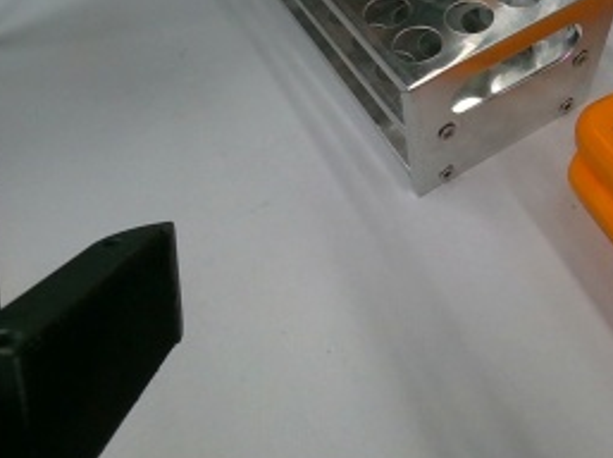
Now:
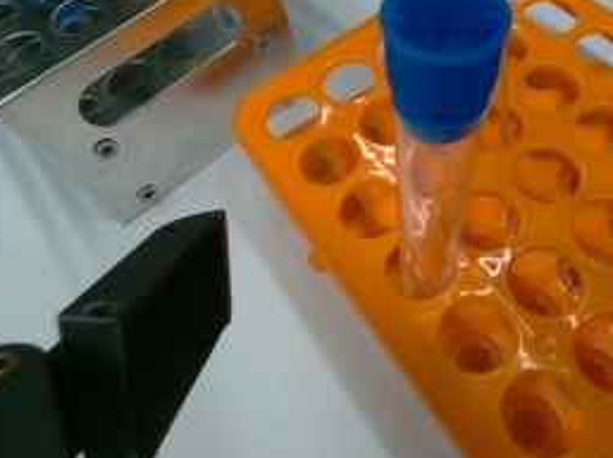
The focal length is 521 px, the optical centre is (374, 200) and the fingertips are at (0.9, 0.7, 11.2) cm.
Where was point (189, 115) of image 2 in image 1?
[505, 112]
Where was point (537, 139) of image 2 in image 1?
out of view
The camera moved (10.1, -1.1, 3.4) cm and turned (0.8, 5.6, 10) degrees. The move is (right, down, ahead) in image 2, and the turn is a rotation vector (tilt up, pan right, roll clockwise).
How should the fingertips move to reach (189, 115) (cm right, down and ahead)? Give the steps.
Match in image 1: (505, 112)
Lens distortion: small
With the camera's turn undone = (505, 112) rotated by (-0.8, -5.6, -10) degrees = (436, 104)
Shift in x = 436 − 189 = 247 px
Pixels from centre = 436 − 374 = 62 px
Depth = (focal length × move right − pixels from centre × move ahead) / shift = (521 × 10.1 − 62 × 3.4) / 247 = (5262.1 − 210.8) / 247 = 5051.3 / 247 = 20.5 cm
Right of the camera = (x − centre x) × depth / focal length = (189 − 374) × 20.5 / 521 = -7.3 cm
Down from the camera = (y − centre y) × depth / focal length = (115 − 200) × 20.5 / 521 = -3.3 cm
From the fingertips = (right, down, depth) − fingertips = (-7.3, -3.3, 20.5) − (0.9, 0.7, 11.2) = (-8.2, -4.0, 9.3) cm
If I closed now, would that point be between the fingertips? no
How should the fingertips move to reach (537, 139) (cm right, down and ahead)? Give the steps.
Match in image 1: out of view, so can't triangulate
Estimated depth ≈ 15.0 cm
Right of the camera = (x − centre x) × depth / focal length = (537 − 374) × 15.0 / 521 = 4.7 cm
Down from the camera = (y − centre y) × depth / focal length = (139 − 200) × 15.0 / 521 = -1.8 cm
From the fingertips = (right, down, depth) − fingertips = (4.7, -1.8, 15.0) − (0.9, 0.7, 11.2) = (3.8, -2.5, 3.8) cm
If I closed now, would that point be between the fingertips? no
